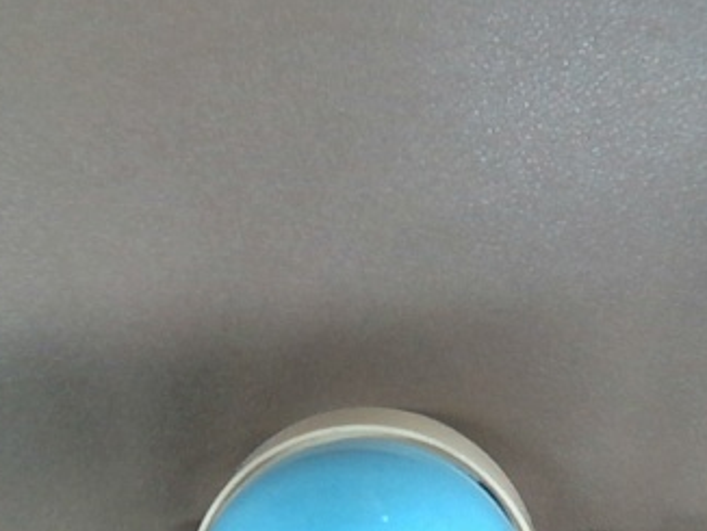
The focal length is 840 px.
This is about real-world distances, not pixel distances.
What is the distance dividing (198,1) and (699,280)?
0.11m

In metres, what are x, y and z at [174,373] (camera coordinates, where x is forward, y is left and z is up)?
(0.162, 0.033, -0.020)

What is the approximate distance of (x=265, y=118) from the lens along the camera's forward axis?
159 millimetres

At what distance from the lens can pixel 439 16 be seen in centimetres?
15.5

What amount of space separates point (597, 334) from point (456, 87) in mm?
53

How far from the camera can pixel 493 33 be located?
0.15 metres

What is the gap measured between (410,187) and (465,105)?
0.02 metres

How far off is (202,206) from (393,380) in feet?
0.16

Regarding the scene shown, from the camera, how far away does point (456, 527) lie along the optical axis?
127 millimetres

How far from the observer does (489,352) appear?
0.513 feet

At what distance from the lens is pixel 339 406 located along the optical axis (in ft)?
0.52

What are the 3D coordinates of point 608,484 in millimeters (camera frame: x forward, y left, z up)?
(155, -48, -41)

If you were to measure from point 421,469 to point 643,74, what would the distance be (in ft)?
0.27

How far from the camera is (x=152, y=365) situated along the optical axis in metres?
0.16

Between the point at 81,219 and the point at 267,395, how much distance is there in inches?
1.91

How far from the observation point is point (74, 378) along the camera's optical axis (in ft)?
0.54

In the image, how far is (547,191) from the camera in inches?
6.07

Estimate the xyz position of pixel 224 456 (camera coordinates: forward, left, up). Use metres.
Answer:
(0.162, 0.024, -0.036)
